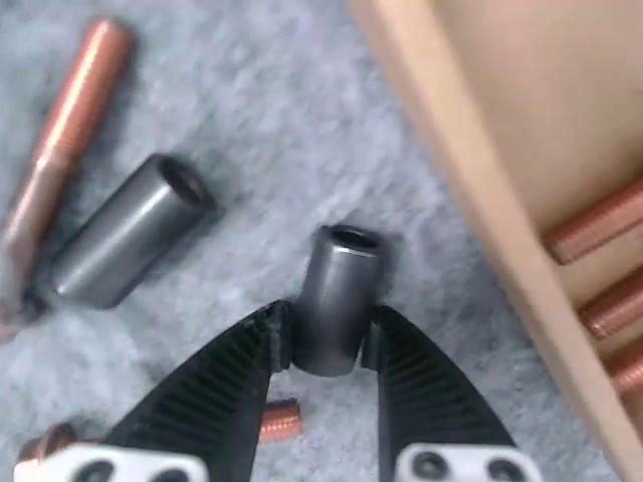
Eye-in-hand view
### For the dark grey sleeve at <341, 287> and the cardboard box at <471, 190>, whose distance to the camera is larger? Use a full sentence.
In this photo, of the dark grey sleeve at <341, 287> and the cardboard box at <471, 190>, the more distant one is the dark grey sleeve.

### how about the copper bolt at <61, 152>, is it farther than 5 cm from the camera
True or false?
true

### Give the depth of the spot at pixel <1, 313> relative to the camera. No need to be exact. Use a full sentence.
The picture puts the spot at pixel <1, 313> at a depth of 11 cm.

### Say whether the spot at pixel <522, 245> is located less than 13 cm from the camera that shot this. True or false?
true

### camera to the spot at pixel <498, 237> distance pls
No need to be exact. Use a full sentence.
The distance between the lens and the spot at pixel <498, 237> is 7 cm.

